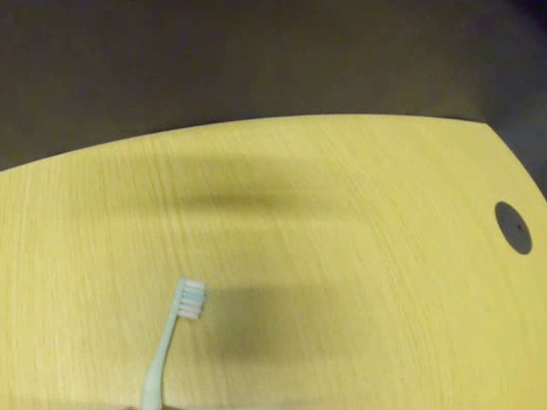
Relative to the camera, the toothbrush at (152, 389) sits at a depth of 11.5 cm.
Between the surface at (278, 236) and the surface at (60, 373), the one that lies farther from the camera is the surface at (278, 236).
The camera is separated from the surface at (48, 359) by 10.9 cm.
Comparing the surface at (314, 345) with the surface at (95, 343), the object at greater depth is the surface at (314, 345).
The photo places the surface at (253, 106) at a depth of 23.9 cm.
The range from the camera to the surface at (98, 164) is 18.9 cm.
